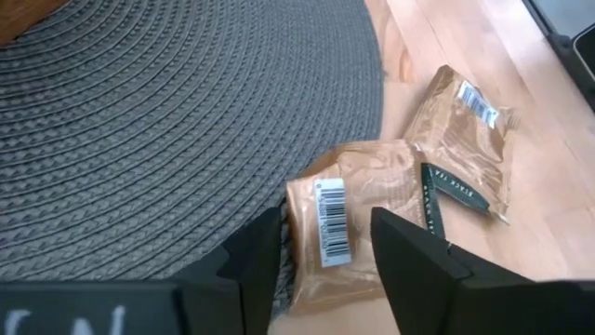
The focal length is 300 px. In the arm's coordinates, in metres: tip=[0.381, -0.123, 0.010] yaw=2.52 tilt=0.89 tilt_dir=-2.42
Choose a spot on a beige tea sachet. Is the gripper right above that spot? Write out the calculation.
Beige tea sachet: at (349, 219)
Where the gripper would land: (327, 222)
Offset right in the picture ≈ 0.009 m
Offset up in the picture ≈ 0.001 m
Picture right, in the arm's axes = (cos(yaw), sin(yaw)) = (cos(2.52), sin(2.52)) = (-0.813, 0.582)
Picture up, in the arm's axes = (-sin(yaw), cos(yaw)) = (-0.582, -0.813)
Move = offset right · picture right + offset up · picture up = 0.009 · (-0.813, 0.582) + 0.001 · (-0.582, -0.813) = (-0.008, 0.004) m
Goal = tip + move = (0.381, -0.123) + (-0.008, 0.004) = (0.373, -0.119) m
Distance to move = √((-0.008)² + 0.004²) = 0.009 m
Lined up (within 0.02 m)? 0.009 < 0.02, so yes
